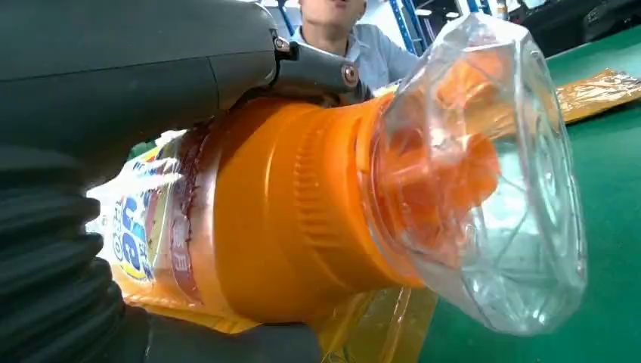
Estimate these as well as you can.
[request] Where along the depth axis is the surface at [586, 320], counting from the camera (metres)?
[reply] 0.104
